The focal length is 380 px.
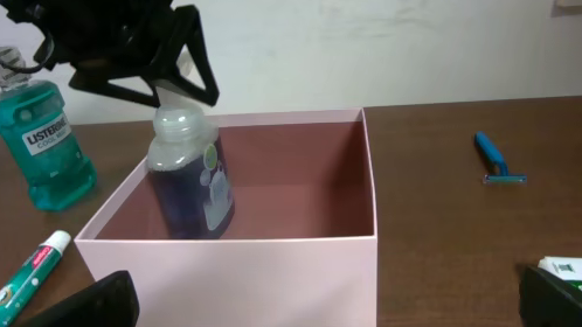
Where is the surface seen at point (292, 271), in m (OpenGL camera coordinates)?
(0.002, -0.067, -0.236)

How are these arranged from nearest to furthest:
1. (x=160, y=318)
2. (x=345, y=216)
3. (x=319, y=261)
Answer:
(x=319, y=261), (x=160, y=318), (x=345, y=216)

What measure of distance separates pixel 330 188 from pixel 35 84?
0.34 metres

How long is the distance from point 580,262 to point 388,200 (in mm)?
177

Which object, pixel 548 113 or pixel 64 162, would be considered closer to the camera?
pixel 64 162

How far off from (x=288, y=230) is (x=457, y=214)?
16.8 centimetres

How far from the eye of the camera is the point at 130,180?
316 millimetres

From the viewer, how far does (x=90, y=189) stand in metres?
0.48

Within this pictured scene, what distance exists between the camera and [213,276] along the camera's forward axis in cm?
24.8

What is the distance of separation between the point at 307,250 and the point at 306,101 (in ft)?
1.40

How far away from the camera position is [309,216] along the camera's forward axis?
0.39m

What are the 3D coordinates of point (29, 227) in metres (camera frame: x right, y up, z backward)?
(-0.281, -0.068, -0.429)

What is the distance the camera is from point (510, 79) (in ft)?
1.88

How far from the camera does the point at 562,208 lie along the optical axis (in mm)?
353

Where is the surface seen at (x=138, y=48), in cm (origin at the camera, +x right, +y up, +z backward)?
(-10.1, 7.7, -25.7)

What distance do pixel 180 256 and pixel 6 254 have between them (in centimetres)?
26.3

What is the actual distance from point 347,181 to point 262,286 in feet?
0.66

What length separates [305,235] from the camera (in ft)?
1.20

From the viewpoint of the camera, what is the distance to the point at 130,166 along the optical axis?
1.716 feet

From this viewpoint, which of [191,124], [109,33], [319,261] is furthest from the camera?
[191,124]

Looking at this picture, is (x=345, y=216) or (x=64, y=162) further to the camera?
(x=64, y=162)

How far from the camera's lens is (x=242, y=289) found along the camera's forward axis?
0.25m

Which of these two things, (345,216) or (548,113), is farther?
(548,113)
